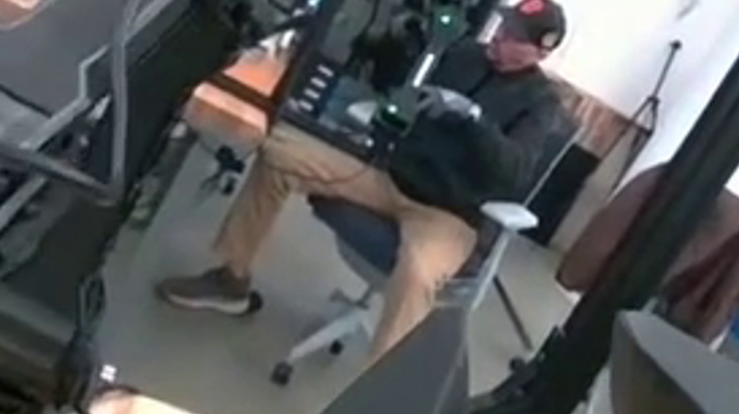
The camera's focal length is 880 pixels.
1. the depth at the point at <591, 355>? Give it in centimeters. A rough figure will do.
65 centimeters
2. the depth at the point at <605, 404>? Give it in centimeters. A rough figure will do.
349 centimeters
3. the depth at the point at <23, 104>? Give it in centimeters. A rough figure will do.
35 centimeters
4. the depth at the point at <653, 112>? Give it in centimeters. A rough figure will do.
458 centimeters
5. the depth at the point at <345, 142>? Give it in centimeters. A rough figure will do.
233 centimeters
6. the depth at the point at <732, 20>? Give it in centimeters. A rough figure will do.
441 centimeters
